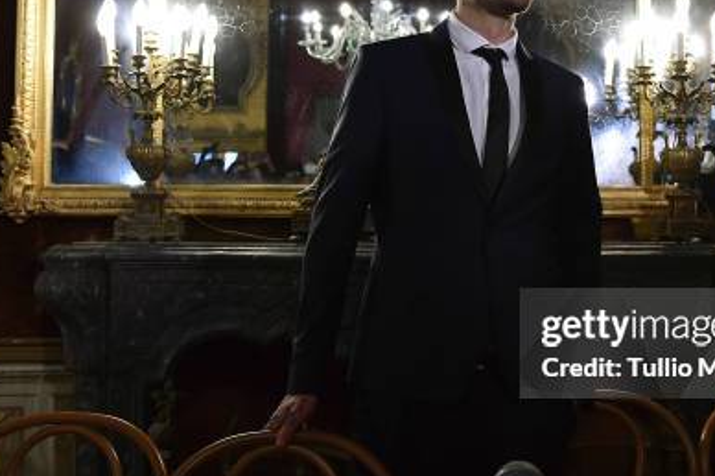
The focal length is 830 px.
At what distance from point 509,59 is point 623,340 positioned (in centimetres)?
117

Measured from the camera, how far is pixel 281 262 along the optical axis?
2.32 metres

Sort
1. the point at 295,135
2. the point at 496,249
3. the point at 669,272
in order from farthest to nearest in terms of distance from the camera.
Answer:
the point at 295,135 > the point at 669,272 > the point at 496,249

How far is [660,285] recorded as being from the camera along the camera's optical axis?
7.50ft

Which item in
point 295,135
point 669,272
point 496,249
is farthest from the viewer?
point 295,135

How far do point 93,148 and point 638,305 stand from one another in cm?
176

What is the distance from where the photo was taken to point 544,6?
2687 mm

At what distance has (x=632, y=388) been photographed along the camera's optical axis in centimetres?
226

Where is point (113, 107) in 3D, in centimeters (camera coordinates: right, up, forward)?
(-78, 42, 274)

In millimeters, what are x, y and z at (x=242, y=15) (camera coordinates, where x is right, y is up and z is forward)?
(-374, 727, 2736)

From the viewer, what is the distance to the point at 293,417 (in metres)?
1.29

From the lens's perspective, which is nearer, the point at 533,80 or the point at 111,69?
the point at 533,80

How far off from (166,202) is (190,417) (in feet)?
2.38

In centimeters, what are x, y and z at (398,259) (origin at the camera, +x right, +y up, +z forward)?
(7, -3, 135)

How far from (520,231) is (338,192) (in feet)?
1.00

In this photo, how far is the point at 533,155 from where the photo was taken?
53.2 inches

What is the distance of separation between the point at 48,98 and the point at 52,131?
0.35 ft

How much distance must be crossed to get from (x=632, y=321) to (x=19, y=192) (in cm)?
192

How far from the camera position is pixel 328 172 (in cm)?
141

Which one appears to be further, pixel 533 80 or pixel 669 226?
pixel 669 226

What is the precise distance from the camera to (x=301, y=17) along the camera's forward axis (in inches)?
108

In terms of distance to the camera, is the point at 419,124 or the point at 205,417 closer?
the point at 419,124

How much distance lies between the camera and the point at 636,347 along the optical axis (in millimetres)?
2329
